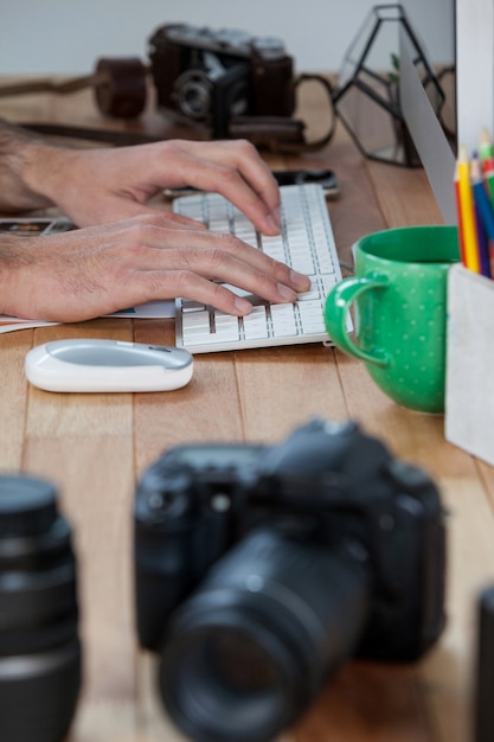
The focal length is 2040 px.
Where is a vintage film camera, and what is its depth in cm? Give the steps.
Pixel: (212, 85)
Edges: (96, 66), (331, 104)
Span in the image = √((331 − 96)² + (104 − 66)²) = 238 px
True span ≈ 20.3 cm
Distance = focal length × true span ÷ span in the image = 2040 × 20.3 ÷ 238 = 174.0 cm
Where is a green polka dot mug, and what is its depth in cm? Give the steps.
Pixel: (398, 311)
Edges: (398, 230), (398, 403)
Span in the image = 403 − 230 = 173 px
True span ≈ 9.8 cm
Distance = focal length × true span ÷ span in the image = 2040 × 9.8 ÷ 173 = 115.6 cm
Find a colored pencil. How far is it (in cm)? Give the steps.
Pixel: (467, 212)
Edges: (462, 146), (474, 272)
Span in the image = √((474 − 462)² + (272 − 146)²) = 127 px
True span ≈ 6.8 cm
Distance = focal length × true span ÷ span in the image = 2040 × 6.8 ÷ 127 = 109.2 cm
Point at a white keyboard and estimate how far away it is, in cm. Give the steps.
Pixel: (284, 248)
Edges: (209, 352), (320, 186)
Span in the image = √((320 − 209)² + (352 − 186)²) = 200 px
True span ≈ 13.1 cm
Distance = focal length × true span ÷ span in the image = 2040 × 13.1 ÷ 200 = 133.6 cm
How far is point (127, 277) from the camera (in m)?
1.287
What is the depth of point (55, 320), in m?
1.309
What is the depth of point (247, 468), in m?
0.949
